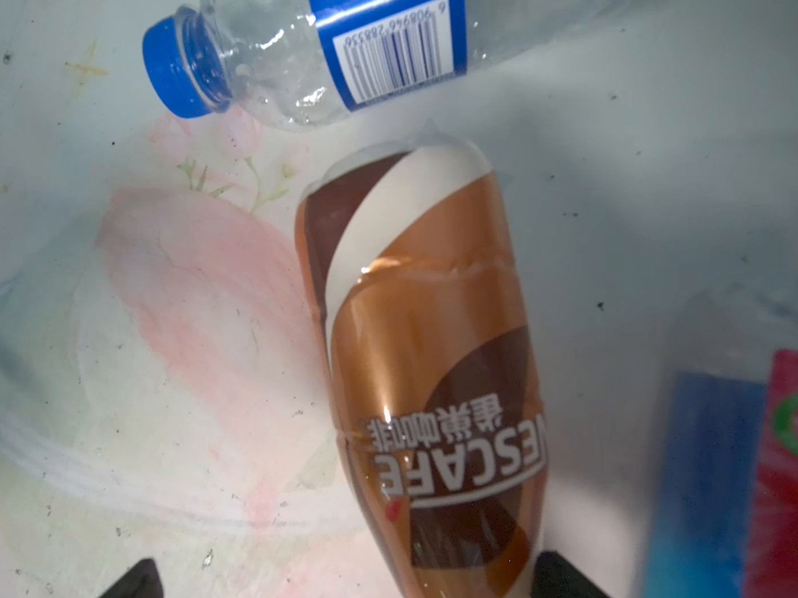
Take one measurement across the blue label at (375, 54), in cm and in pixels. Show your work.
Physical size ≈ 4.3 cm
Edge pixels: (325, 54), (466, 54)
Size in pixels = 466 − 325 = 141 px
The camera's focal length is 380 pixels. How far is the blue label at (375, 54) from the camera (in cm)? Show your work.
Distance = focal length × physical size / size in pixels = 380 × 4.3 / 141 = 11.6 cm
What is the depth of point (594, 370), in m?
0.130
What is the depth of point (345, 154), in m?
0.159
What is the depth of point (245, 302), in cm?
16.7
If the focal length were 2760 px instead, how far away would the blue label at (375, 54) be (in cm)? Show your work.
Distance = focal length × physical size / size in pixels = 2760 × 4.3 / 141 = 84.2 cm
